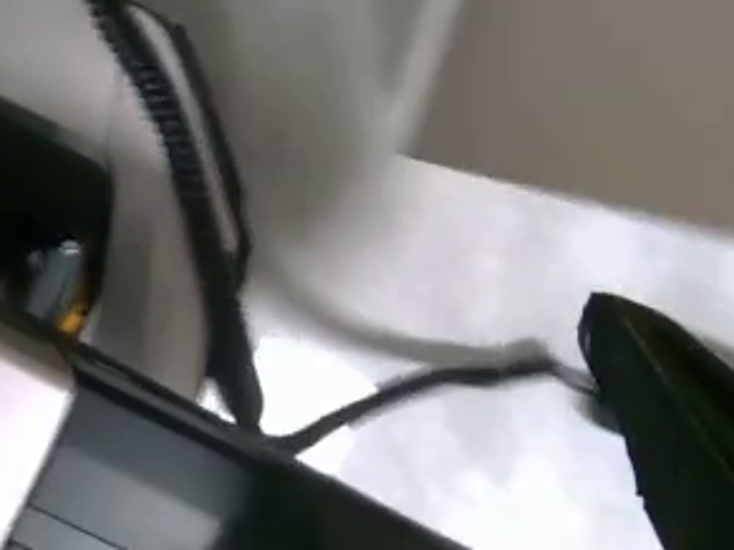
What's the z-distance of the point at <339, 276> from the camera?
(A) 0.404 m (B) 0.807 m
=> B
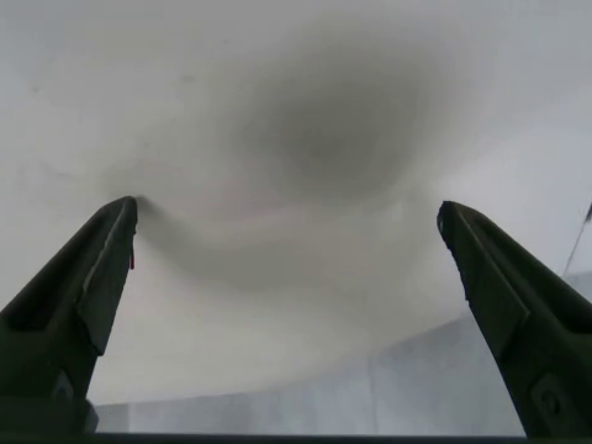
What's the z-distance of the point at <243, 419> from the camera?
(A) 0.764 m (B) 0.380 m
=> A
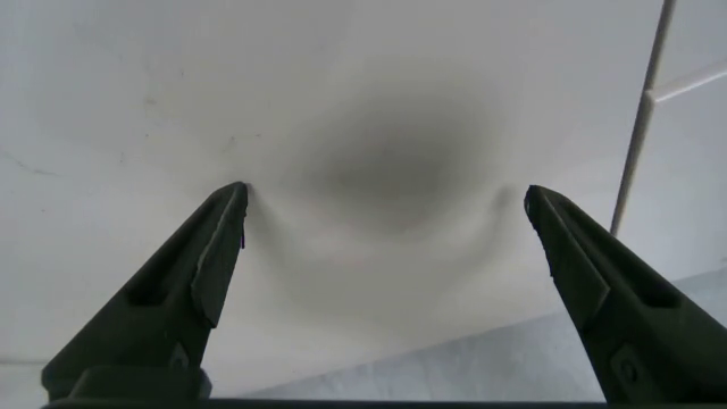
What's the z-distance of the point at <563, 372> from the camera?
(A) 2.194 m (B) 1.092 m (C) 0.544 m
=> C
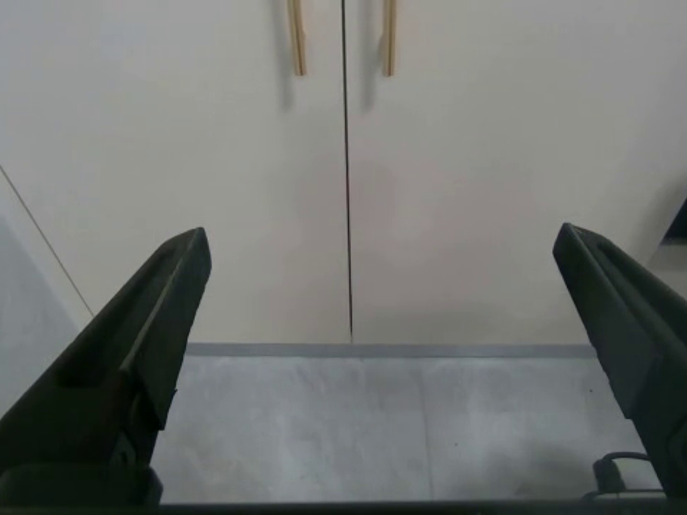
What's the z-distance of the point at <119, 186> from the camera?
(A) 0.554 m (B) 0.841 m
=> A
